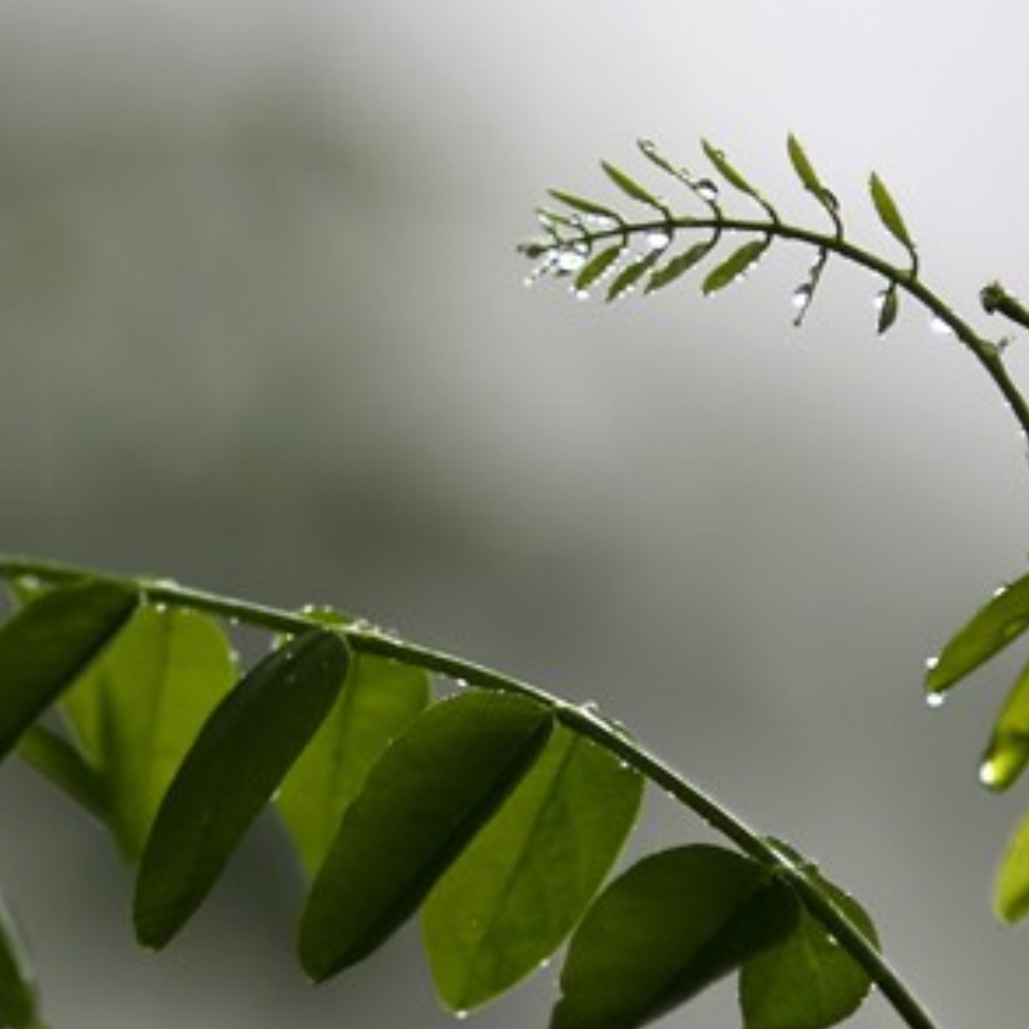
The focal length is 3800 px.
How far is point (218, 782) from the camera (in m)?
0.346
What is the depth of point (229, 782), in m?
0.345
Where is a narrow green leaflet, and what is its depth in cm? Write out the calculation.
Pixel: (232, 778)
Edges: (138, 939), (327, 631)
Span in the image = sqrt((327 - 138)^2 + (939 - 631)^2) = 361 px
Physical span: about 3.3 cm
Distance from the camera = focal length * physical span / span in the image = 3800 * 3.3 / 361 = 34.7 cm
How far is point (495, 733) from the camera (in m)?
0.349
